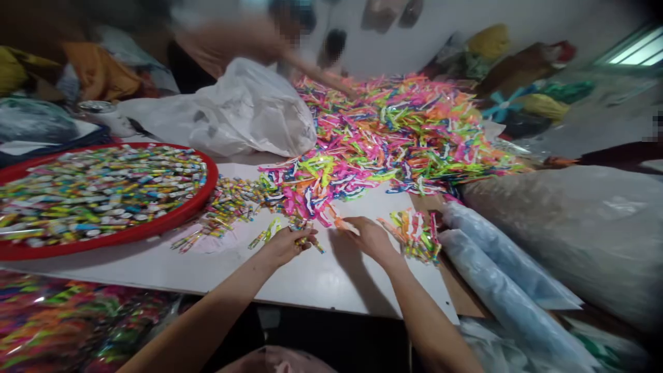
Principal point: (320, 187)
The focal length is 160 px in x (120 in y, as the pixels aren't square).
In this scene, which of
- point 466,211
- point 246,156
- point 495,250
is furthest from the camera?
point 246,156

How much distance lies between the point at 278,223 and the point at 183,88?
1.22 meters

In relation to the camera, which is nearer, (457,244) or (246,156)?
(457,244)

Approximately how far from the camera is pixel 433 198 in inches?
25.99

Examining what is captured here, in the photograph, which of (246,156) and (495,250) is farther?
(246,156)

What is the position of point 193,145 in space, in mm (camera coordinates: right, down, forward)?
(-479, -211, 612)

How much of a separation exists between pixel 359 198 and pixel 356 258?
0.26m

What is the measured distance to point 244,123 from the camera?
57.3 centimetres

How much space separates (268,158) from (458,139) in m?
0.82

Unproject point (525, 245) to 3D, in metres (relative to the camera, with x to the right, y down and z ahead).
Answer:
(0.557, 0.210, 0.438)

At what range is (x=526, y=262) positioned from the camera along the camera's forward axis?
0.38 meters

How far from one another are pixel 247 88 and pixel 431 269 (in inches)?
37.91

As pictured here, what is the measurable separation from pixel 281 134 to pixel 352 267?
576 millimetres

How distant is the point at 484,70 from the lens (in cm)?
157.2

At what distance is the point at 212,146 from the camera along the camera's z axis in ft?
1.68

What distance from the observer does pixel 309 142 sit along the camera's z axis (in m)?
0.69

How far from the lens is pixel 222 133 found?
0.49 m

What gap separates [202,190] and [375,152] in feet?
2.27

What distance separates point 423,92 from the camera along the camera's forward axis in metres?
0.81

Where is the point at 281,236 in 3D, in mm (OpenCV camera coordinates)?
(-79, 133, 327)

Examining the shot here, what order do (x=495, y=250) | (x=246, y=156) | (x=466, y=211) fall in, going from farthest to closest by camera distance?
1. (x=246, y=156)
2. (x=466, y=211)
3. (x=495, y=250)

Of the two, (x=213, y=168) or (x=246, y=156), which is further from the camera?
(x=246, y=156)

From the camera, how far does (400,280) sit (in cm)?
27.2
